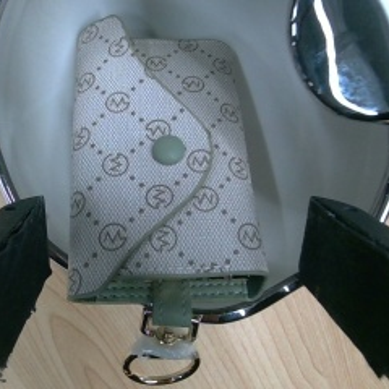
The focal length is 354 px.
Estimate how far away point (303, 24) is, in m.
0.077
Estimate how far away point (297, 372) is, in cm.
23.6
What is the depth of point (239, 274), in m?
0.087
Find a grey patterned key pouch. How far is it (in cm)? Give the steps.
Pixel: (167, 162)
Endpoints: (72, 186), (252, 192)
Size in pixels = sqrt((252 - 72)^2 + (192 - 186)^2) = 180 px
True size ≈ 4.8 cm
Depth = focal length * true size / size in pixels = 354 * 4.8 / 180 = 9.4 cm
